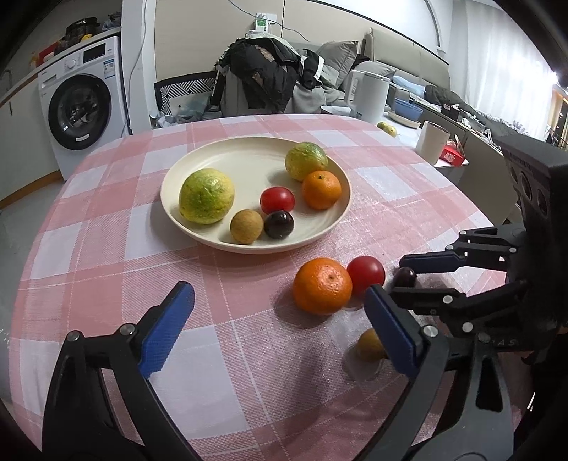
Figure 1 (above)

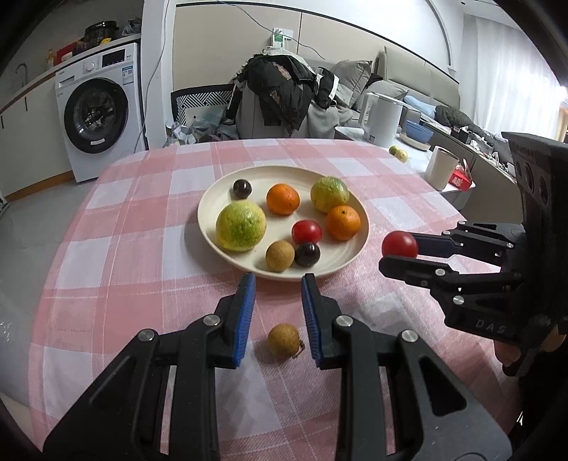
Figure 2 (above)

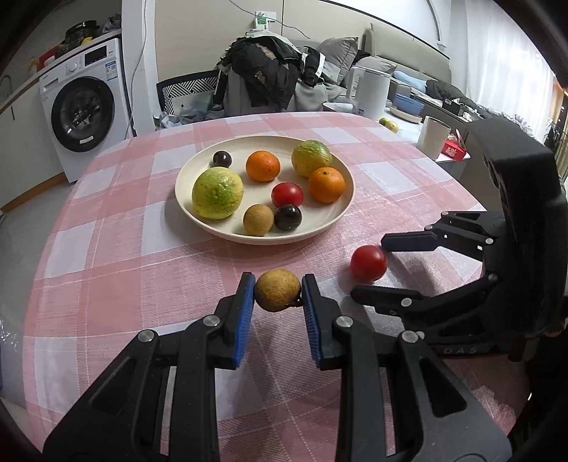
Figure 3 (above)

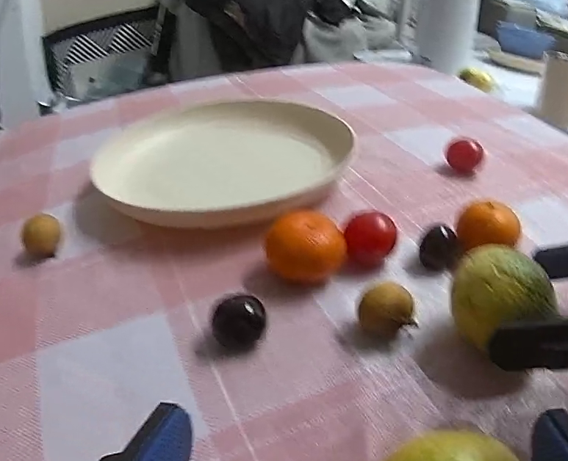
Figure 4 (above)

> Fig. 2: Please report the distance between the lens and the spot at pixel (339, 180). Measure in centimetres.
26 centimetres or so.
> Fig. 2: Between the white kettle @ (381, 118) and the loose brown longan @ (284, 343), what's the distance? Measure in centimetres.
Somewhere around 91 centimetres.
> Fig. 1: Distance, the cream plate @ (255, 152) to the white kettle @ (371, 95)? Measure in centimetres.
Close to 72 centimetres.
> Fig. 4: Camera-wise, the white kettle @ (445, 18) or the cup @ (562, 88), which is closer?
The cup, it seems.
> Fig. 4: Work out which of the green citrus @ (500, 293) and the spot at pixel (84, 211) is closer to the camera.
That's the green citrus @ (500, 293).
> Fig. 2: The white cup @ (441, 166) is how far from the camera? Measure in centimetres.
Roughly 55 centimetres from the viewpoint.
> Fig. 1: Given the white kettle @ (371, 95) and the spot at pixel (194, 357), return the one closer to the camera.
The spot at pixel (194, 357) sits closer.
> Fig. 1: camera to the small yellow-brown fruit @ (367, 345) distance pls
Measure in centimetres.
I'd say 11 centimetres.
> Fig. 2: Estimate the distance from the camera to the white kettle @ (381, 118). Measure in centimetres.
It's roughly 76 centimetres from the lens.
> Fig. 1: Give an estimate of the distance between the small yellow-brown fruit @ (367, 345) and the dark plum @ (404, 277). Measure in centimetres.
Around 7 centimetres, point to point.
